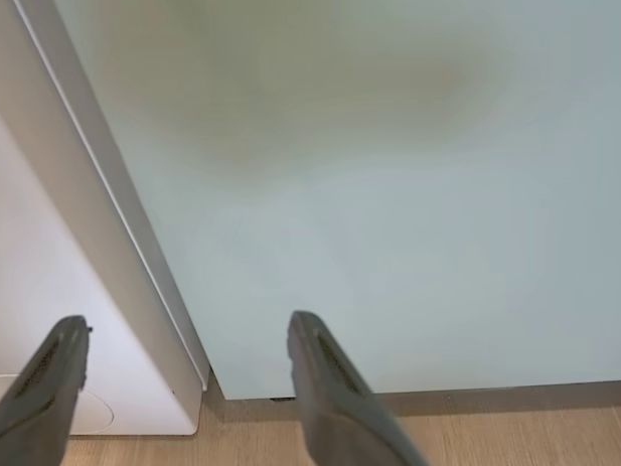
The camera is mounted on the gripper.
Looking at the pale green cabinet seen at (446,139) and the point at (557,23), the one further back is the pale green cabinet seen at (446,139).
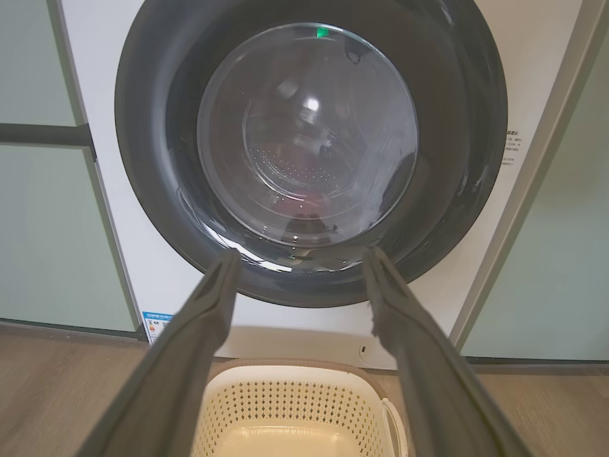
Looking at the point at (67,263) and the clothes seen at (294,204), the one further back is the point at (67,263).
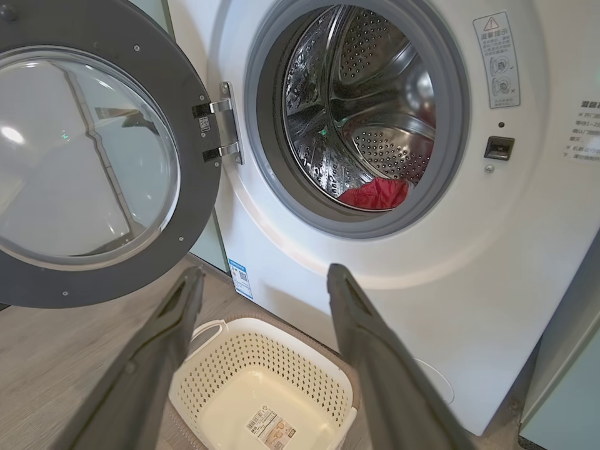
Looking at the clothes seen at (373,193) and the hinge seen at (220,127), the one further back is the clothes.
